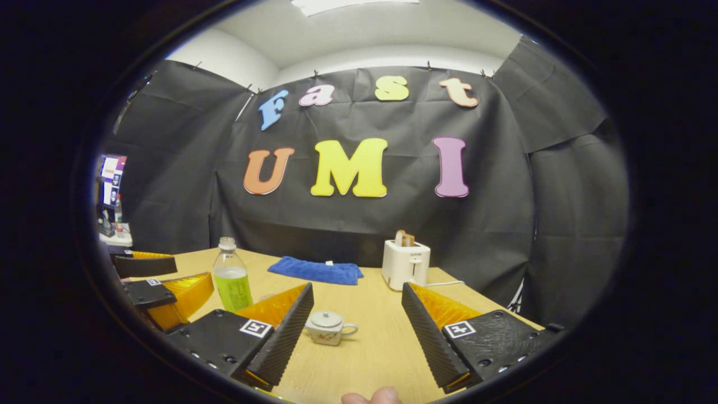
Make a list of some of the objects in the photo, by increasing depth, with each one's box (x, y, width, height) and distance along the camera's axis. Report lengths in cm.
- small white teapot: [305, 311, 53, 35]; 21.1 cm
- clear plastic bottle: [213, 237, 39, 76]; 21.1 cm
- white toaster: [382, 240, 48, 51]; 51.7 cm
- blue towel: [268, 256, 95, 29]; 65.4 cm
- yellow letter M: [311, 138, 77, 60]; 80.8 cm
- orange letter U: [243, 148, 51, 47]; 89.4 cm

